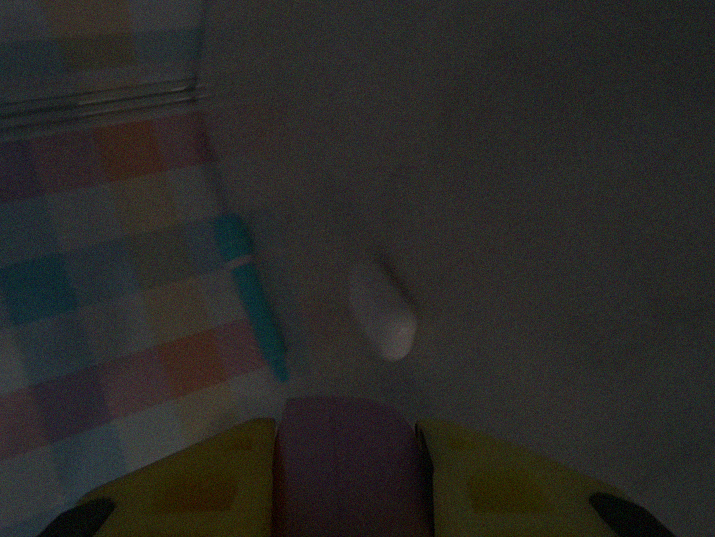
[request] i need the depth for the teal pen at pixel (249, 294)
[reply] roughly 62.7 centimeters
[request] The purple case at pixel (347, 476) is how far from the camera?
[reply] roughly 7.6 centimeters
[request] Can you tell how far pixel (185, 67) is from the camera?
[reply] roughly 70.5 centimeters
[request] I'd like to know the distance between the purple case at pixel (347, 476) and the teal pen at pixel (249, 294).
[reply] roughly 56.9 centimeters
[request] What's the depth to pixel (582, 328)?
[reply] roughly 16.9 centimeters
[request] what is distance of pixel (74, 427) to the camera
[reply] roughly 67.6 centimeters
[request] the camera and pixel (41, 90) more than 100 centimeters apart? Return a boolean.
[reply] false
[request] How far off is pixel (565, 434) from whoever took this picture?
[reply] roughly 19.2 centimeters
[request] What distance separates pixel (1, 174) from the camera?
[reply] roughly 66.8 centimeters
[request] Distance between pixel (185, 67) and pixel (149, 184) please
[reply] roughly 18.7 centimeters
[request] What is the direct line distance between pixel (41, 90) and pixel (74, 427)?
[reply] roughly 48.5 centimeters
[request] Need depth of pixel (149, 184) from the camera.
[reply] roughly 74.3 centimeters
